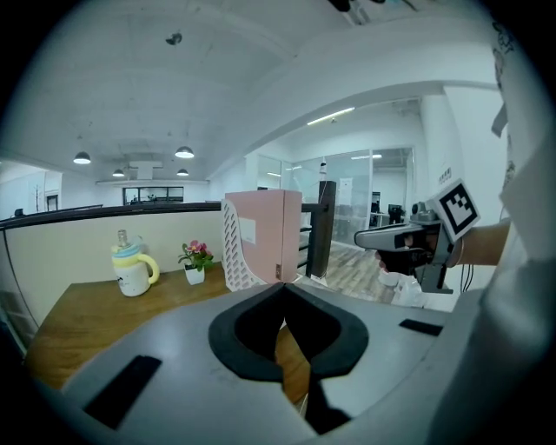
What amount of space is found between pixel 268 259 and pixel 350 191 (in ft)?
10.29

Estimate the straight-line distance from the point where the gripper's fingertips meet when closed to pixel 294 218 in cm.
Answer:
15.0

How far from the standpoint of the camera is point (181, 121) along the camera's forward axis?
241.8 cm

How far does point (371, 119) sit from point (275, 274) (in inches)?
143.68

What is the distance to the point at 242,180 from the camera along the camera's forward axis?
3239 millimetres

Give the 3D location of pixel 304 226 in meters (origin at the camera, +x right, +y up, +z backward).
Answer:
(0.223, -0.058, -1.186)

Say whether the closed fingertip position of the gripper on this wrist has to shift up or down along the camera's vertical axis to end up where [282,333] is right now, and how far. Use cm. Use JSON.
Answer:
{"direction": "down", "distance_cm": 23.1}

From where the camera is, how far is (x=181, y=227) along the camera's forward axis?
477 mm

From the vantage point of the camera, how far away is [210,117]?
2619 mm

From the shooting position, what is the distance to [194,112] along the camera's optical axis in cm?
227.9

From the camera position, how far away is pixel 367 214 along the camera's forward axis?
2.56 metres

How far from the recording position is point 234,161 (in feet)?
10.85

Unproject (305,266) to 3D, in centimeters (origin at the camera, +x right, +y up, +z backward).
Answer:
(26.7, -49.2, -133.0)

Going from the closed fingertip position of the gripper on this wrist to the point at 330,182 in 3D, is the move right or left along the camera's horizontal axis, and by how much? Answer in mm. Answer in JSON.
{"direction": "right", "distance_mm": 529}

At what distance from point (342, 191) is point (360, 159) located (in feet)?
2.82

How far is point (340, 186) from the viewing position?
2.97 meters

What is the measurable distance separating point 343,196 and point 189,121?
4.41 meters

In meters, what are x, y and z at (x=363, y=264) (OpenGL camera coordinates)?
(1.462, -0.783, -2.007)

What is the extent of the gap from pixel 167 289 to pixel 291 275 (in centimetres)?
43.8

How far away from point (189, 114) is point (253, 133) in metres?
1.91

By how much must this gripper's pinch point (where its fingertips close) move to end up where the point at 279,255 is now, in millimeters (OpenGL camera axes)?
(-10, -12, -129)

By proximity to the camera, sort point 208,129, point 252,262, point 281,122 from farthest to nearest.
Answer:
point 208,129 → point 281,122 → point 252,262

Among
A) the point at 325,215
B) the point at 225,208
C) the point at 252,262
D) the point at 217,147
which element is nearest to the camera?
the point at 252,262

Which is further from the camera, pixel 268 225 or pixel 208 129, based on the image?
pixel 208 129

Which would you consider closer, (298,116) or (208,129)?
(298,116)

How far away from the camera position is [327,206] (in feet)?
4.40

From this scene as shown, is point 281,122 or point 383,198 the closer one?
point 281,122
